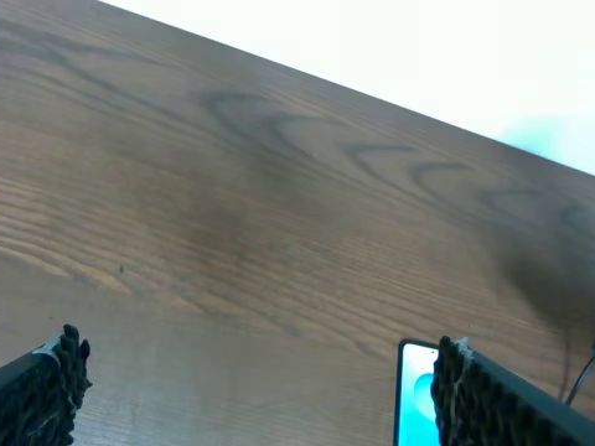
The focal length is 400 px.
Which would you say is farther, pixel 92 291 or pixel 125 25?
pixel 125 25

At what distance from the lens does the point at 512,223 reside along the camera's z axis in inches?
22.61

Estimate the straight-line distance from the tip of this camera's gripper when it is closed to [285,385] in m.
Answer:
0.335

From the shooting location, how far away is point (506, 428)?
71mm

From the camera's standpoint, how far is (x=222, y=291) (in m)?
0.418

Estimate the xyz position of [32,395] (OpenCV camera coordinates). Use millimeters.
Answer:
(-48, 31, 68)

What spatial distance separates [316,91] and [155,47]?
219 mm

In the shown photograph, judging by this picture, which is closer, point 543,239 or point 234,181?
point 234,181

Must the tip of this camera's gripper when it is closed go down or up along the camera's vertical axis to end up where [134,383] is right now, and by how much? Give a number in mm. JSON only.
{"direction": "down", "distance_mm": 116}

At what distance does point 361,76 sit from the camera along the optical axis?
0.556 metres

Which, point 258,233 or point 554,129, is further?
point 554,129

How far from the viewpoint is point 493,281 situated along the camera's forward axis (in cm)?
53.0

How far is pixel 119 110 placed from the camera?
455 mm

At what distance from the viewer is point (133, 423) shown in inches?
13.79

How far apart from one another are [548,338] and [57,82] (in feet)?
2.193

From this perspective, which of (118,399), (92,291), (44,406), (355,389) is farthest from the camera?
(355,389)

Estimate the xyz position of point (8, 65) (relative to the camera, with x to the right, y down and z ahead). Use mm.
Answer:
(-333, -182, 432)

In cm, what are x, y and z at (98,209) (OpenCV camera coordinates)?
(-21.0, -1.4, 40.7)

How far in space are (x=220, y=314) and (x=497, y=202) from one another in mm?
413

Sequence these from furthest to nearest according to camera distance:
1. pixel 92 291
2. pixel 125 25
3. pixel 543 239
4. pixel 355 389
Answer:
1. pixel 543 239
2. pixel 125 25
3. pixel 355 389
4. pixel 92 291

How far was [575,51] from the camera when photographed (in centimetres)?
47.6

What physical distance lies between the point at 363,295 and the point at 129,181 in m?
0.291

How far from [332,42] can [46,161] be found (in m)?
0.367

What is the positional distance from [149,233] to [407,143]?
1.197ft

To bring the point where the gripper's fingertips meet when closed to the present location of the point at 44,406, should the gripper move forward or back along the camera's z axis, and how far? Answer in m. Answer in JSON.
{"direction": "back", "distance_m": 0.023}

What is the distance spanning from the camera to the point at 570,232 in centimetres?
60.2

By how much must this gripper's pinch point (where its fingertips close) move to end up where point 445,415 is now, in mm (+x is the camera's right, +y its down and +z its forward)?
(41, 9, -4)
